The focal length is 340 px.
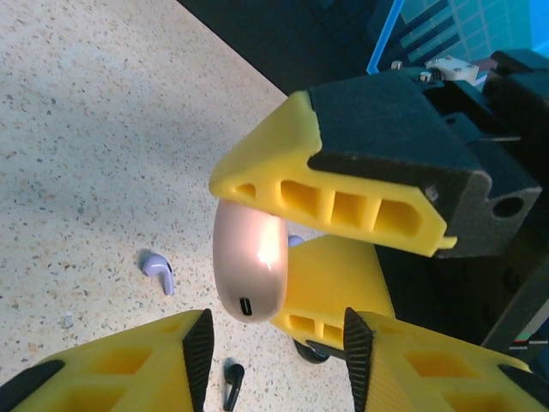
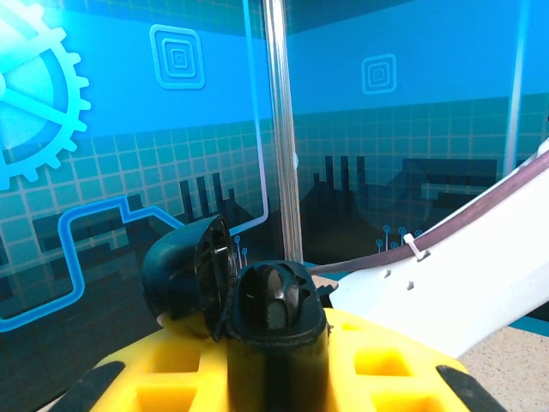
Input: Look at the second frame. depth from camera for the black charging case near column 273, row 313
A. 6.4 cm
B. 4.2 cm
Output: A
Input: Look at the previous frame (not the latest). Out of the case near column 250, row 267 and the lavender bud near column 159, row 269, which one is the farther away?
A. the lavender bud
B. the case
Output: A
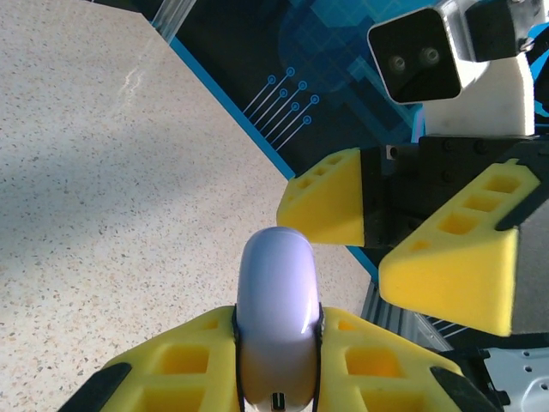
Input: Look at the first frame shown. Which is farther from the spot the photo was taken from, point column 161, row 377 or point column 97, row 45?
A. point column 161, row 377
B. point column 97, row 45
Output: B
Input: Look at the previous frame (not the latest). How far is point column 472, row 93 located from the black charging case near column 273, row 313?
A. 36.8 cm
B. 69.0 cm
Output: B
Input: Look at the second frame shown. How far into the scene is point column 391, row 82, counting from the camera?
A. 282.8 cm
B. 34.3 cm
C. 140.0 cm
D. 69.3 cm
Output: D
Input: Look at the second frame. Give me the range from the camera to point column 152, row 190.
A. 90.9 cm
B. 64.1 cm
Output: B
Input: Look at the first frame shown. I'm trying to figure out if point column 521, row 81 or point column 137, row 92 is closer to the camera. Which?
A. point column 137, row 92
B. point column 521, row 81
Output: B
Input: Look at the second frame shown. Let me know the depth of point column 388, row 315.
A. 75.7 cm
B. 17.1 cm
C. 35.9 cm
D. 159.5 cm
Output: B
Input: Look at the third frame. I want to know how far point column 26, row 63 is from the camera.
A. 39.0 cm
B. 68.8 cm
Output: A
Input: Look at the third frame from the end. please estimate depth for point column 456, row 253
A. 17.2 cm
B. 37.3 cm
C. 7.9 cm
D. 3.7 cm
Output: C
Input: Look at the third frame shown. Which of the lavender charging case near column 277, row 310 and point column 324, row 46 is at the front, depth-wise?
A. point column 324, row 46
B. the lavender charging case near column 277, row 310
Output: B
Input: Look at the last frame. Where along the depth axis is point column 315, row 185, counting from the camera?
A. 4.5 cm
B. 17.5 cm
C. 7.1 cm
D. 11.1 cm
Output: B
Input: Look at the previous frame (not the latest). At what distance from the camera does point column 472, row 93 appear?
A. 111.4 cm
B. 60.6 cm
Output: B
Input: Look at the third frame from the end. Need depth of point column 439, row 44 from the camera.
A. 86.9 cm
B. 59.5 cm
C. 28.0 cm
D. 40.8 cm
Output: B
